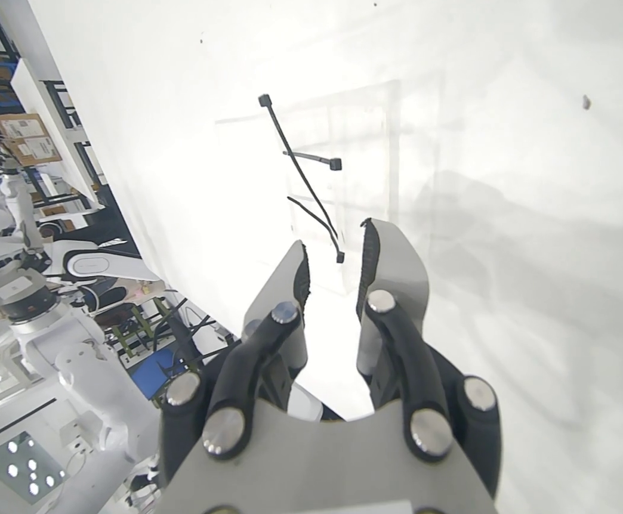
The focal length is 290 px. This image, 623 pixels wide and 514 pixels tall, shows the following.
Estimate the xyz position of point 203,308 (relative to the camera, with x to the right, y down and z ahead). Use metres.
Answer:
(-0.186, 0.090, 0.503)

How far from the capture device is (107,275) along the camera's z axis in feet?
5.67

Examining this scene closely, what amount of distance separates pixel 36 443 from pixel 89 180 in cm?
508.2

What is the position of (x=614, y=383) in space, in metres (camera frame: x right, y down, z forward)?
(0.129, 0.053, 0.103)

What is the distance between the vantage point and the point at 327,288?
0.718 feet

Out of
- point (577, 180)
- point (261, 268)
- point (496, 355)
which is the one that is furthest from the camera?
point (261, 268)

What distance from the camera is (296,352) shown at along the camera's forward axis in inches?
3.39

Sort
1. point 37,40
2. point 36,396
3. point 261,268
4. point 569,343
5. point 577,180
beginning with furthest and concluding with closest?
1. point 36,396
2. point 37,40
3. point 261,268
4. point 569,343
5. point 577,180

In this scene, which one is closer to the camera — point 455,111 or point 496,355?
point 455,111

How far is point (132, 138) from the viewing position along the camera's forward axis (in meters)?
0.41

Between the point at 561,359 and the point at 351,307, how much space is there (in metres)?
0.12

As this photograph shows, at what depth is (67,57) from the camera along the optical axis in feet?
1.53

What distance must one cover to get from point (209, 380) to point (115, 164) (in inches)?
23.86

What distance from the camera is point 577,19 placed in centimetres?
7.2

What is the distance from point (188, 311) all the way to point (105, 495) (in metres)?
3.05

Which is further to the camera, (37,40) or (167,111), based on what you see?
(37,40)

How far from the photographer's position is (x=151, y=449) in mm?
704

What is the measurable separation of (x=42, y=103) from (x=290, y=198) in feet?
5.33

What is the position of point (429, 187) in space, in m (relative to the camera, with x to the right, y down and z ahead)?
(0.060, -0.035, 0.127)

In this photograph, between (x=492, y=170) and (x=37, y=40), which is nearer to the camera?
(x=492, y=170)

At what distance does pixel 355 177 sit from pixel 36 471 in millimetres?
6338

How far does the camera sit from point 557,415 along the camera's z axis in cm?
12.5

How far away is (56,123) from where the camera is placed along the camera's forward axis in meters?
1.24
